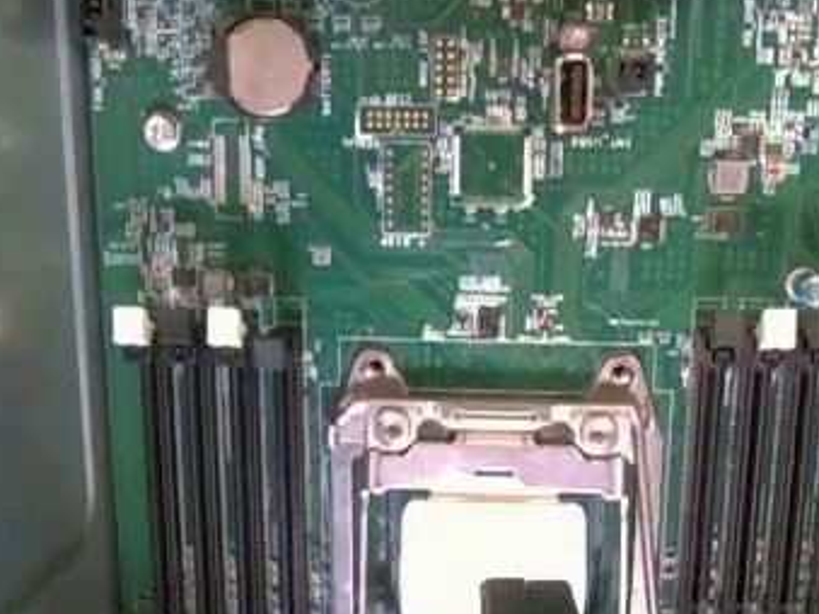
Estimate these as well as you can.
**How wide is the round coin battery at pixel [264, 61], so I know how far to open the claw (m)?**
About 0.018 m.

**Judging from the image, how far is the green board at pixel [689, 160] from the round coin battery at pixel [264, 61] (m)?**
They're about 0.092 m apart.

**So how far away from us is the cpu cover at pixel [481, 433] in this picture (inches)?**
Looks like 8.4 in.

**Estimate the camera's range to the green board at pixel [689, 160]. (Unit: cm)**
20.2 cm.

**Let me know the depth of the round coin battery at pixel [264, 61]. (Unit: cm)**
19.8 cm.

